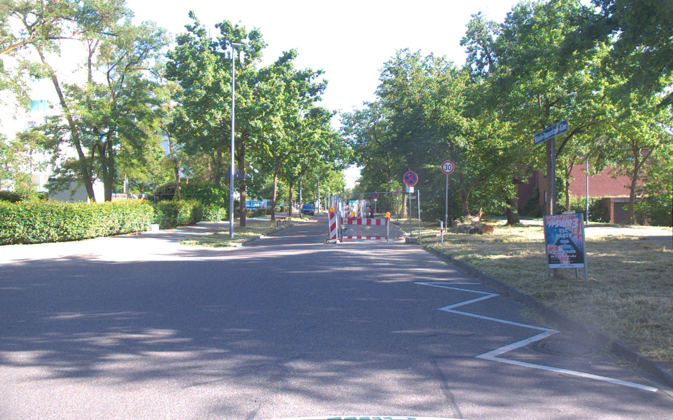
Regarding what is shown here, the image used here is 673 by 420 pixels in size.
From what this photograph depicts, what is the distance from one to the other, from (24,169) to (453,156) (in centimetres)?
2243

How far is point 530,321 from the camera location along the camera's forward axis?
24.9ft

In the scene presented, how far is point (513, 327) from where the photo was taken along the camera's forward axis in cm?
722

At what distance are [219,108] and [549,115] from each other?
634 inches

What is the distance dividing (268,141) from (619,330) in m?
27.0

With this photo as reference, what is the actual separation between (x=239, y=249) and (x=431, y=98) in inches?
661

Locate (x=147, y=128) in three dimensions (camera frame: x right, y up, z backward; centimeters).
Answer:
(-1354, 518, -3931)

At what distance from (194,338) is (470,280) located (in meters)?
6.78

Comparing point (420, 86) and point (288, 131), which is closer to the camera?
point (420, 86)

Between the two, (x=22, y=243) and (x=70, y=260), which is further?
(x=22, y=243)

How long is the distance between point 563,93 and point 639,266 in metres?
17.4

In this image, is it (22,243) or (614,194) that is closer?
(22,243)

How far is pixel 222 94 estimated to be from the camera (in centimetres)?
2928

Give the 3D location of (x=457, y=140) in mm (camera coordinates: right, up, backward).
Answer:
(6043, 3304, -29569)

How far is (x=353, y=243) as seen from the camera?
2344cm

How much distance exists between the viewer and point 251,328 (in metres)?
7.27

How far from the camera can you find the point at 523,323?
7.47 meters

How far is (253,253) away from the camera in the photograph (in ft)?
63.2

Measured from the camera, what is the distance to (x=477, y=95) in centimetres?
2677

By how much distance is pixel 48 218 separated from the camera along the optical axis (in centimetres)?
2163

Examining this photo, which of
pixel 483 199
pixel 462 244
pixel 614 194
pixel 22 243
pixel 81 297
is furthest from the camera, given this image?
pixel 614 194

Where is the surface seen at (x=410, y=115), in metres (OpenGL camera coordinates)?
(4.21, 5.31, -34.56)

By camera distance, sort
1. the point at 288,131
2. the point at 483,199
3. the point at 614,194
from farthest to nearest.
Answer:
1. the point at 614,194
2. the point at 483,199
3. the point at 288,131
